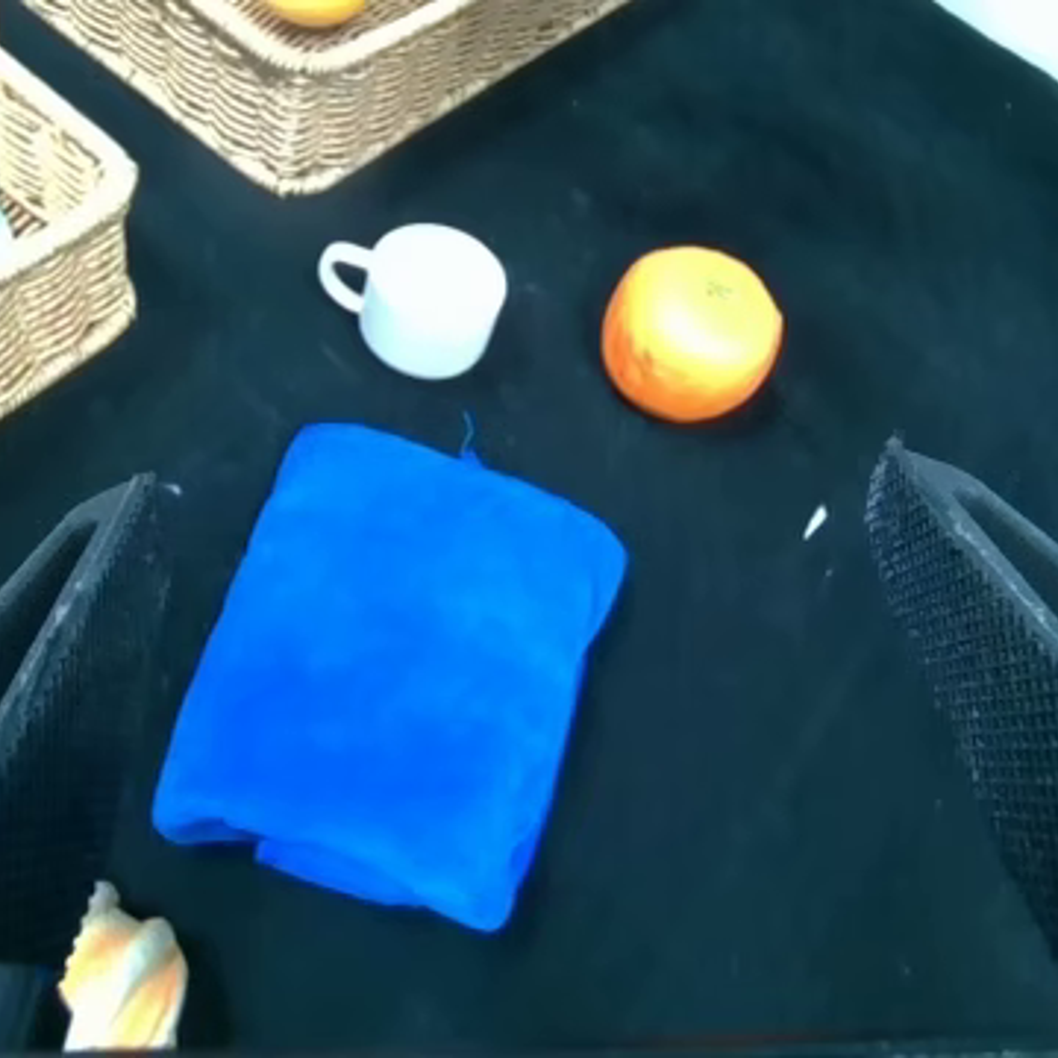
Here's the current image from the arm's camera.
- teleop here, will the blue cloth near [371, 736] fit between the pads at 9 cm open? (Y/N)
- N
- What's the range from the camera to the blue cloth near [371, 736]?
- The blue cloth near [371, 736] sits about 27.4 cm away.
